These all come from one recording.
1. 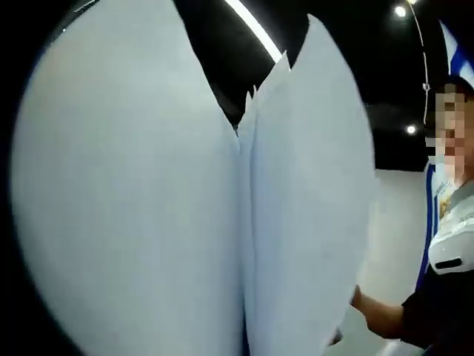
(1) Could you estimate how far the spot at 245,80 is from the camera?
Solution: 6.9 feet
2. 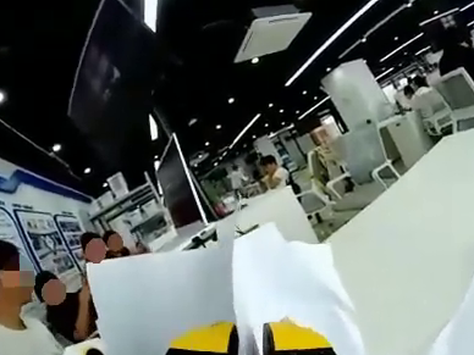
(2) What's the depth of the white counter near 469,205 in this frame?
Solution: 0.9 feet
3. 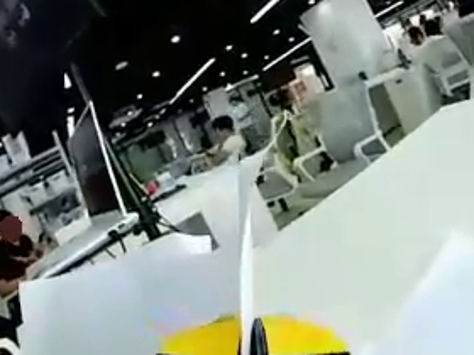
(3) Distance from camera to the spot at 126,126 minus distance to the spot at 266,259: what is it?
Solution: 13.9 feet
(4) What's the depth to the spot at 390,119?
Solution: 11.8 feet
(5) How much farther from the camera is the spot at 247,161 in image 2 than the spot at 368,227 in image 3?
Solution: 14.6 feet
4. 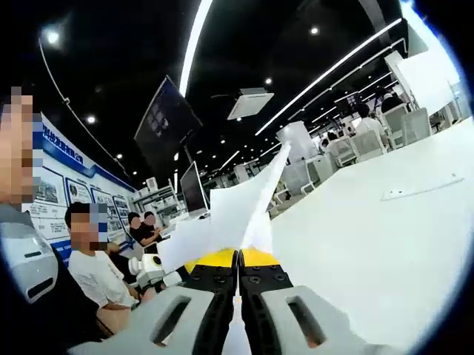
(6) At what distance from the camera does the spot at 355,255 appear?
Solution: 0.6 feet
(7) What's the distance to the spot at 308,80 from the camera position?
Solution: 10.8 feet
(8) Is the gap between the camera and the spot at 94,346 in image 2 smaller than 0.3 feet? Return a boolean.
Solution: False
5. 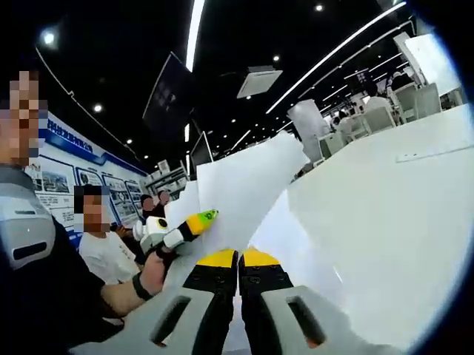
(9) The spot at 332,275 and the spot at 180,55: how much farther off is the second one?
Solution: 5.2 feet
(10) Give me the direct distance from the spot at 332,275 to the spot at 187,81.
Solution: 2.7 feet
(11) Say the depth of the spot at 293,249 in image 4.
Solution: 1.1 feet
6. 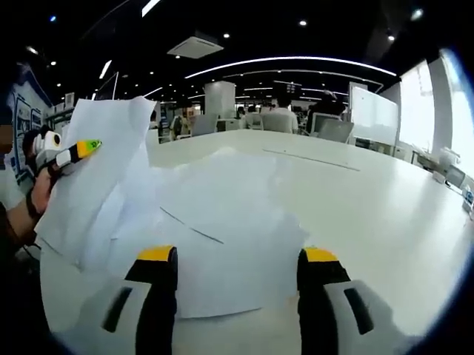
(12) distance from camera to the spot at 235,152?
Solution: 1.5 feet
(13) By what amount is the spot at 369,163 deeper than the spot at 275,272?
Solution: 1.0 feet
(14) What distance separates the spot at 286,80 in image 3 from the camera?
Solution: 16.9 feet
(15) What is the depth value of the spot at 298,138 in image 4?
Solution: 19.1 feet
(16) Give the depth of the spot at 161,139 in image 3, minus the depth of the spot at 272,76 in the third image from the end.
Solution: 6.8 feet
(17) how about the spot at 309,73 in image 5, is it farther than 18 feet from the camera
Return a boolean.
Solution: False
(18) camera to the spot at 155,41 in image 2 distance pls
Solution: 1.8 feet
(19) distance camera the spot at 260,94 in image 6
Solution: 17.1 feet
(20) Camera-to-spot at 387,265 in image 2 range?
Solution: 1.0 feet
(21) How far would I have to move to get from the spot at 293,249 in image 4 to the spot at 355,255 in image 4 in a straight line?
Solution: 0.5 feet
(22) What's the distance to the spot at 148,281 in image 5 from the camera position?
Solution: 0.7 feet
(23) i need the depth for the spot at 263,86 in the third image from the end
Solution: 10.4 feet
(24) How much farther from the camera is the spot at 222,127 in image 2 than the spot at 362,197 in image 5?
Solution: 15.5 feet
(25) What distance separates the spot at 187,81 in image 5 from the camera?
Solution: 2.0 feet
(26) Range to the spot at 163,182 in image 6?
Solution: 0.8 feet
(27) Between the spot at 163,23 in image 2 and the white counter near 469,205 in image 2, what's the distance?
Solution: 9.9 feet
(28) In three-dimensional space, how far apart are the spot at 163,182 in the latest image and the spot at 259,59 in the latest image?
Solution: 14.9 feet
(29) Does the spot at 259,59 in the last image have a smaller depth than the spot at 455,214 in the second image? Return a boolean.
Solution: False
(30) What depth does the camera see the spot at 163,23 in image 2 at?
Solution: 7.9 feet
